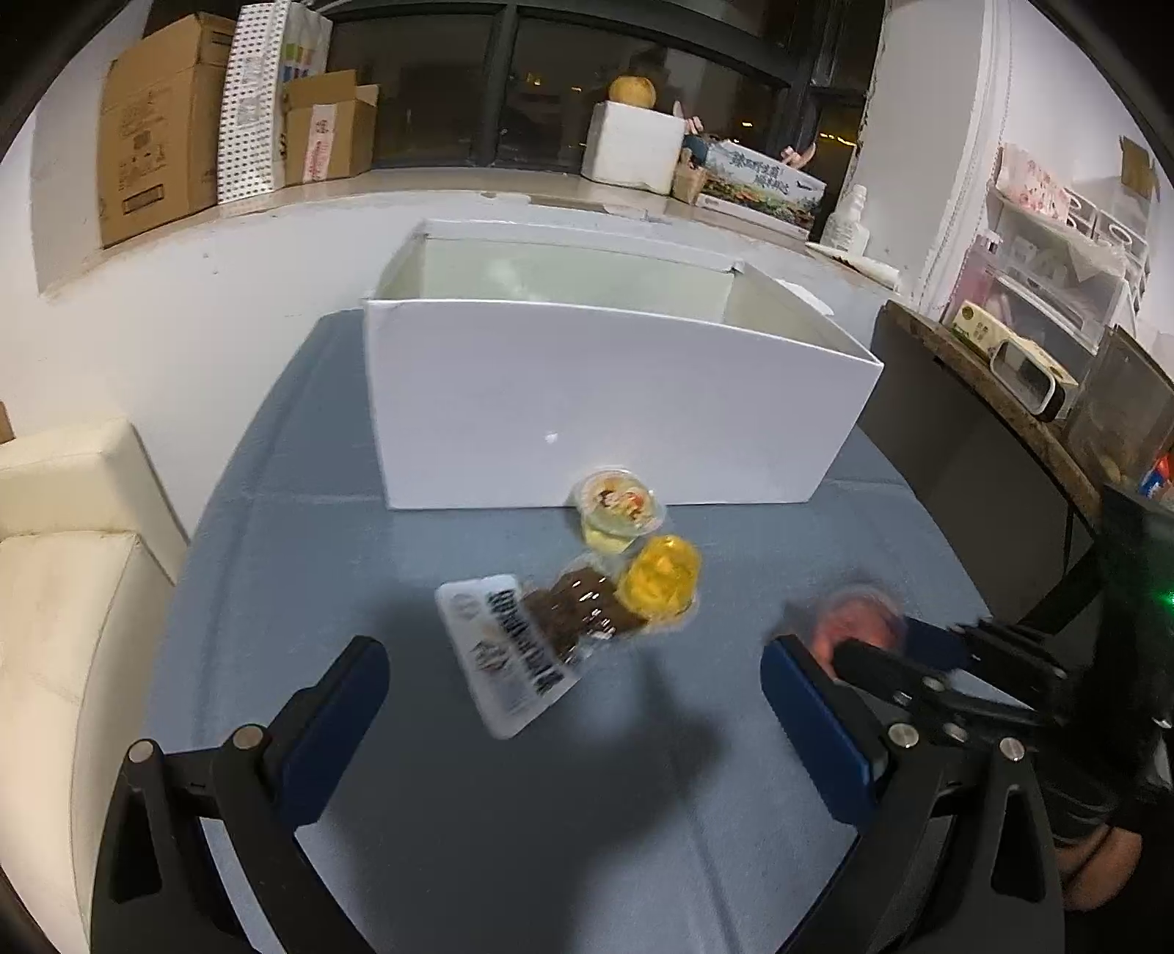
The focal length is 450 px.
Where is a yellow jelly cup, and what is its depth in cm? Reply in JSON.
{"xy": [661, 580], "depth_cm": 20.3}
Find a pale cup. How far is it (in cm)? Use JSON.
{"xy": [617, 507], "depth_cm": 22.6}
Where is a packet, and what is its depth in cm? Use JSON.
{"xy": [514, 661], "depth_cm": 18.8}
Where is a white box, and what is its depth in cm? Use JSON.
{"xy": [602, 412], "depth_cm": 21.3}
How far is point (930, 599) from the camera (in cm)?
25.8
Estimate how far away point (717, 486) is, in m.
0.27
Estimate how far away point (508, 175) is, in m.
0.64
